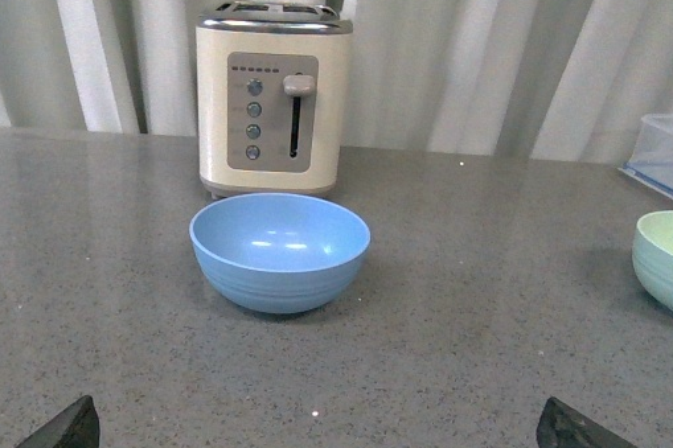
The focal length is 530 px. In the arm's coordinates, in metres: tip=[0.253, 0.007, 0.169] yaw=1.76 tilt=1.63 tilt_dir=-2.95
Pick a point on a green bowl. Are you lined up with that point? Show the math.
Green bowl: pixel (664, 261)
Spot straight below the gripper: below the image
Offset right in the image ≈ 0.291 m
Offset up in the image ≈ 0.281 m
Image right, in the arm's axes = (cos(yaw), sin(yaw)) = (cos(1.76), sin(1.76)) = (-0.188, 0.982)
Image up, in the arm's axes = (-sin(yaw), cos(yaw)) = (-0.982, -0.188)
Move = offset right × image right + offset up × image up = 0.291 × (-0.188, 0.982) + 0.281 × (-0.982, -0.188) = (-0.331, 0.233) m
Target = tip + move = (0.253, 0.007) + (-0.331, 0.233) = (-0.078, 0.240) m
Distance to move = √((-0.331)² + 0.233²) = 0.405 m
Lined up (within 0.02 m)? 0.405 ≥ 0.02, so no
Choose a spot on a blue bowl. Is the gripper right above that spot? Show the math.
Blue bowl: pixel (280, 253)
Spot straight below the gripper: below the image
Offset right in the image ≈ 0.008 m
Offset up in the image ≈ 0.351 m
Image right, in the arm's axes = (cos(yaw), sin(yaw)) = (cos(1.76), sin(1.76)) = (-0.188, 0.982)
Image up, in the arm's axes = (-sin(yaw), cos(yaw)) = (-0.982, -0.188)
Move = offset right × image right + offset up × image up = 0.008 × (-0.188, 0.982) + 0.351 × (-0.982, -0.188) = (-0.346, -0.058) m
Target = tip + move = (0.253, 0.007) + (-0.346, -0.058) = (-0.093, -0.051) m
Distance to move = √((-0.346)² + (-0.058)²) = 0.351 m
Lined up (within 0.02 m)? 0.351 ≥ 0.02, so no
